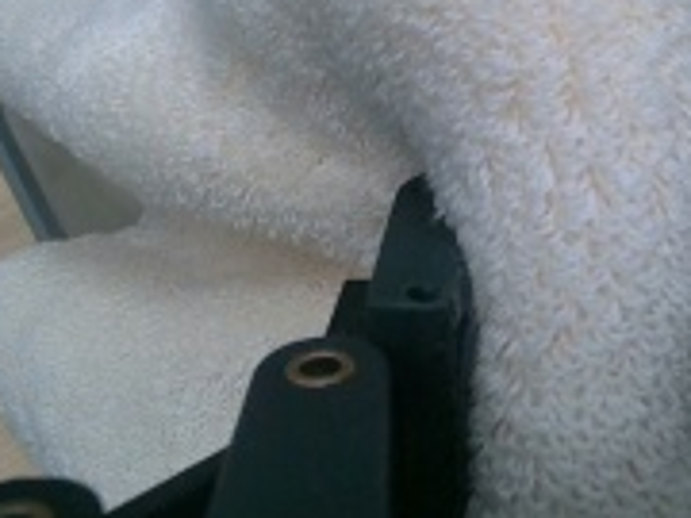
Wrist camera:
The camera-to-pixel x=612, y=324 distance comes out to seventy-seven millimetres.
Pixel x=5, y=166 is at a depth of three hundred two millimetres.
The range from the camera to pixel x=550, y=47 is eighty-two millimetres.
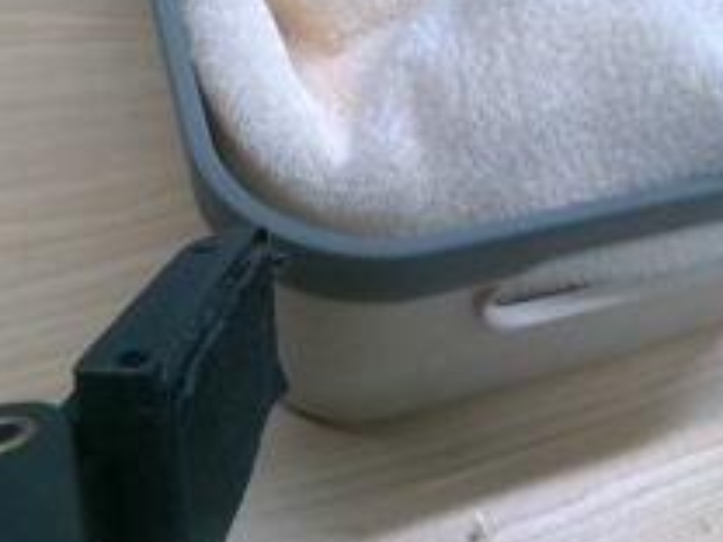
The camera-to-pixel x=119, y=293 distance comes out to two hundred thirty-four millimetres.
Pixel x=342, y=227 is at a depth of one hundred sixty-three millimetres.
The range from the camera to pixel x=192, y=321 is seventy-eight millimetres.
